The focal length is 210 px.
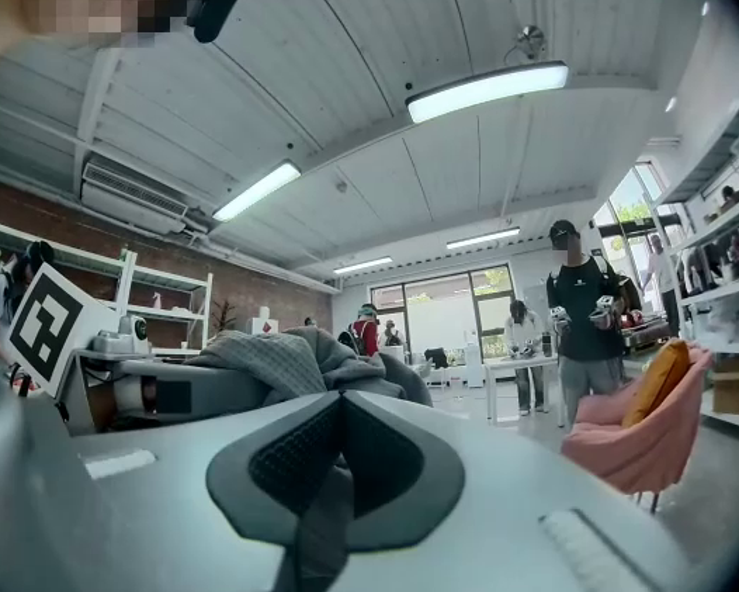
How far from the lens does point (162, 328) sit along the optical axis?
207.1 centimetres

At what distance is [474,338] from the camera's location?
162.28 inches

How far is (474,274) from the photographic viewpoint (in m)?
4.811

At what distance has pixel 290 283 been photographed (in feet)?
14.926

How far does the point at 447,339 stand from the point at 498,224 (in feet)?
8.832

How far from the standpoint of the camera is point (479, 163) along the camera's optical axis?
2.074 meters

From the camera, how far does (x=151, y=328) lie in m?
1.930

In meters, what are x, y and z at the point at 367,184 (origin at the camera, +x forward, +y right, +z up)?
(2.370, -0.008, 1.327)

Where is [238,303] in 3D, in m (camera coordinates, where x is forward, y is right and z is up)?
(3.316, -2.293, -0.132)

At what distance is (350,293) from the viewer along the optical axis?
17.590 ft

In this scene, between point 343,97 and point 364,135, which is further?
point 364,135

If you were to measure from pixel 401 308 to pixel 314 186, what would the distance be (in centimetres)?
356.3

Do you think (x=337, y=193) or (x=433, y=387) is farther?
(x=433, y=387)

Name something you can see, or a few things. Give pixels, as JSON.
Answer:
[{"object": "cloth", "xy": [315, 533]}, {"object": "pink chair", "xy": [645, 429]}]

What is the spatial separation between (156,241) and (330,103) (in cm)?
290.9

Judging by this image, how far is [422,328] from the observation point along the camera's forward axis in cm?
503.6

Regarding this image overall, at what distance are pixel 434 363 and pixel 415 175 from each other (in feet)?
11.717

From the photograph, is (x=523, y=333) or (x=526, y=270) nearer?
(x=523, y=333)
